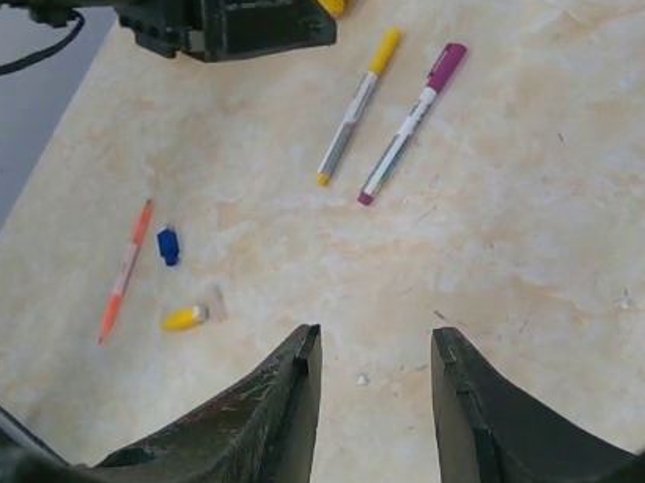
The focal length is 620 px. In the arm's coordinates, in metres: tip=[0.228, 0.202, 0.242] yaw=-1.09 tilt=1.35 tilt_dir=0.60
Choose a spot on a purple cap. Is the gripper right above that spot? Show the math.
Purple cap: pixel (453, 51)
Going straight down, the gripper lands at: (573, 453)
Error right in the image: about -0.047 m
Error up in the image: about 0.288 m
Image right, in the arm's axes = (cos(yaw), sin(yaw)) = (cos(-1.09), sin(-1.09)) = (0.462, -0.887)
Image up, in the arm's axes = (-sin(yaw), cos(yaw)) = (0.887, 0.462)
Move = error right * image right + error up * image up = -0.047 * (0.462, -0.887) + 0.288 * (0.887, 0.462) = (0.234, 0.175) m
Target = tip + move = (0.228, 0.202) + (0.234, 0.175) = (0.462, 0.377) m
Distance to move = sqrt(0.234^2 + 0.175^2) = 0.292 m
Lined up (within 0.02 m)? 0.292 >= 0.02, so no
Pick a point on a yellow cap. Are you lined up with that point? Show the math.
Yellow cap: pixel (390, 38)
Going straight down, the gripper lands at: (573, 453)
Error right in the image: about -0.099 m
Error up in the image: about 0.323 m
Image right, in the arm's axes = (cos(yaw), sin(yaw)) = (cos(-1.09), sin(-1.09)) = (0.462, -0.887)
Image up, in the arm's axes = (-sin(yaw), cos(yaw)) = (0.887, 0.462)
Move = error right * image right + error up * image up = -0.099 * (0.462, -0.887) + 0.323 * (0.887, 0.462) = (0.241, 0.237) m
Target = tip + move = (0.228, 0.202) + (0.241, 0.237) = (0.469, 0.439) m
Distance to move = sqrt(0.241^2 + 0.237^2) = 0.338 m
Lined up (within 0.02 m)? 0.338 >= 0.02, so no
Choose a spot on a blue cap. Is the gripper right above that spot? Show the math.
Blue cap: pixel (167, 238)
Going straight down, the gripper lands at: (573, 453)
Error right in the image: about -0.318 m
Error up in the image: about 0.195 m
Image right, in the arm's axes = (cos(yaw), sin(yaw)) = (cos(-1.09), sin(-1.09)) = (0.462, -0.887)
Image up, in the arm's axes = (-sin(yaw), cos(yaw)) = (0.887, 0.462)
Move = error right * image right + error up * image up = -0.318 * (0.462, -0.887) + 0.195 * (0.887, 0.462) = (0.026, 0.372) m
Target = tip + move = (0.228, 0.202) + (0.026, 0.372) = (0.254, 0.574) m
Distance to move = sqrt(0.026^2 + 0.372^2) = 0.373 m
Lined up (within 0.02 m)? 0.373 >= 0.02, so no
